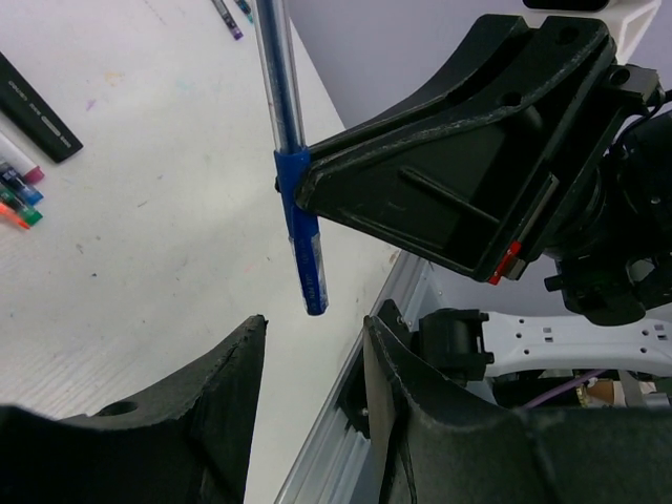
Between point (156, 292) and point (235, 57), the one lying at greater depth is point (235, 57).
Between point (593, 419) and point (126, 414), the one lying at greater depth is point (126, 414).
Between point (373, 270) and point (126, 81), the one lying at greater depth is point (373, 270).
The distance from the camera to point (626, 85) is 5.6 inches.
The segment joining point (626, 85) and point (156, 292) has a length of 12.4 inches.
